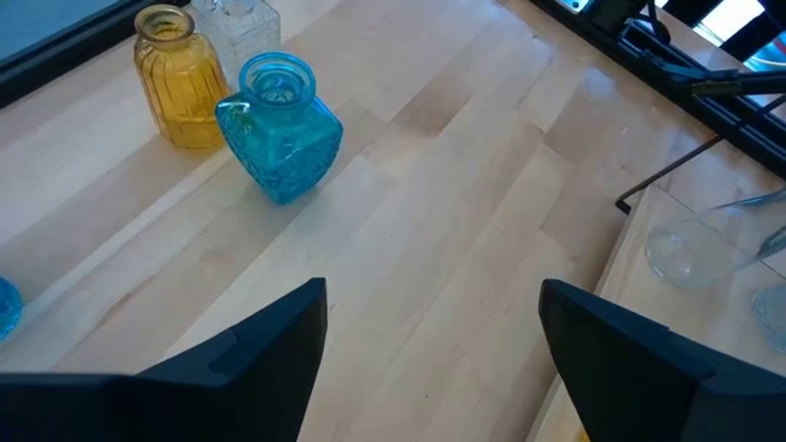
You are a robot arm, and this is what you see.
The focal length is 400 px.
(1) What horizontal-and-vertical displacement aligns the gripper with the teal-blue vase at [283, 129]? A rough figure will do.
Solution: Left 86mm, then up 25mm.
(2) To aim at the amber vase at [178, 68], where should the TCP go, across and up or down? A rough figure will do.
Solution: Left 165mm, then up 65mm.
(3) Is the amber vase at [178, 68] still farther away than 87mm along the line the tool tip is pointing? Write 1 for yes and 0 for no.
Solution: 1
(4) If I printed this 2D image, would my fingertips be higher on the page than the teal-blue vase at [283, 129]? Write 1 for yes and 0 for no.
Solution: 0.
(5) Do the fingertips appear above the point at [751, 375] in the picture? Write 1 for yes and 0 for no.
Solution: 1.
